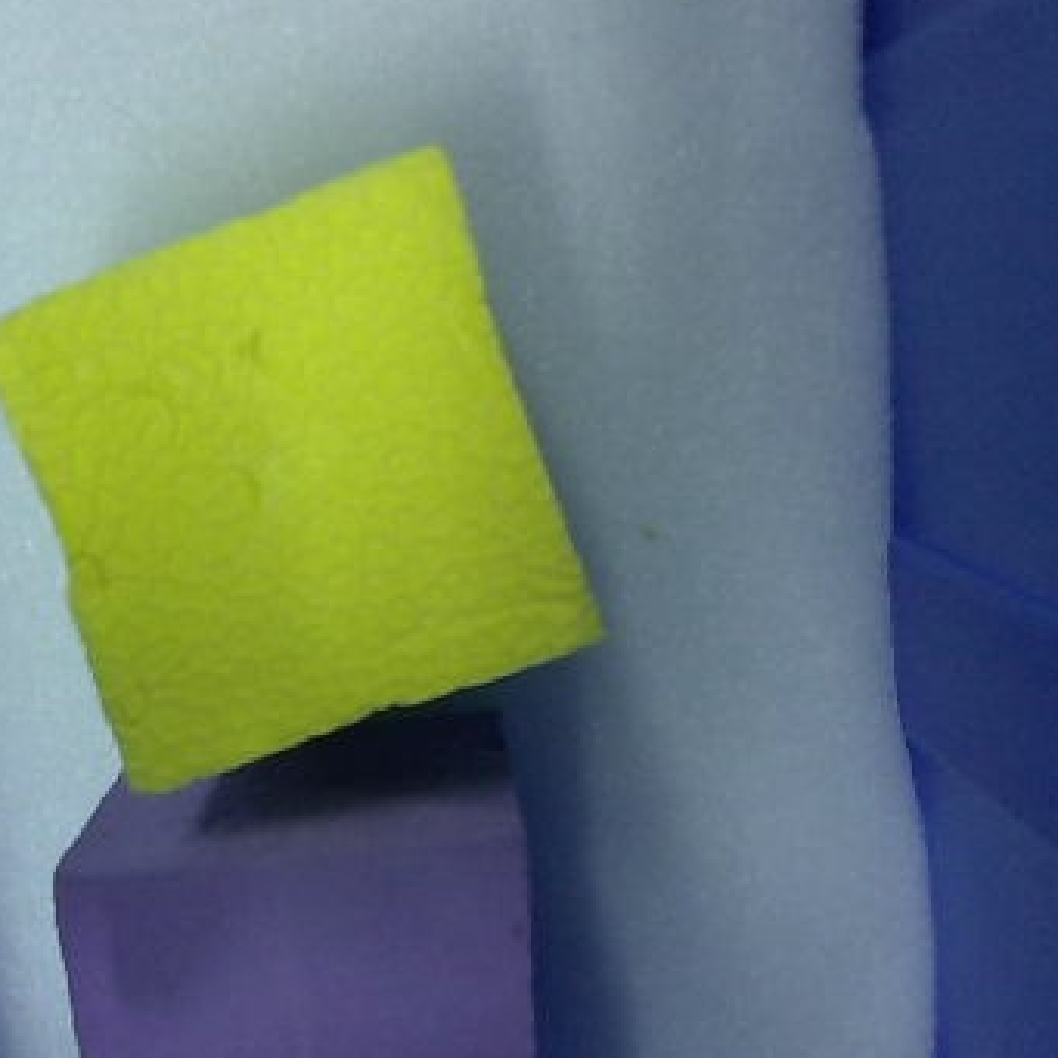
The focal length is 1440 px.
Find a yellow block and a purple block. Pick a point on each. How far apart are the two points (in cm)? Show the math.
Yellow block: at (283, 507), depth ≈ 16.2 cm
Purple block: at (305, 1050), depth ≈ 17.6 cm
Difference in the image plane ≈ 6.6 cm
Depth difference = 17.6 − 16.2 = 1.4 cm
Straight-line distance = √(difference in the image plane² + depth difference²) = √(6.6² + 1.4²) = 6.7 cm
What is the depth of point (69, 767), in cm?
23.3
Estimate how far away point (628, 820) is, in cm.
23.1
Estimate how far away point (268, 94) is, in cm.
21.3
